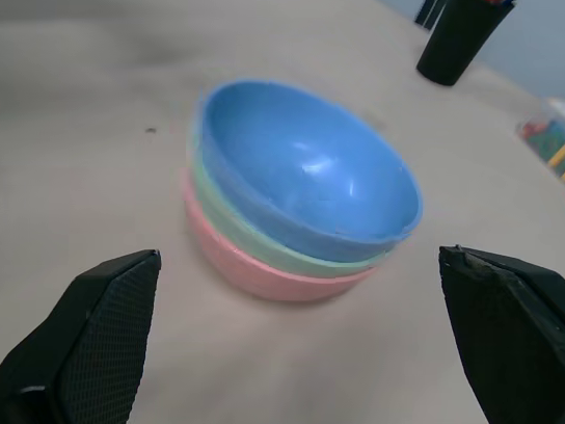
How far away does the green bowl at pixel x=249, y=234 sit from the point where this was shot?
about 210 millimetres
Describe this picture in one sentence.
A stack of blue, green and pink bowls sits on a pale surface between the open black fingers of a gripper, with a dark object and a colourful item in the background.
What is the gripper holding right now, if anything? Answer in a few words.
Nothing, it's open and empty.
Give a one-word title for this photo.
Bowls
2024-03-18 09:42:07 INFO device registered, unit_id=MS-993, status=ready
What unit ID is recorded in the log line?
The unit ID is MS-993.
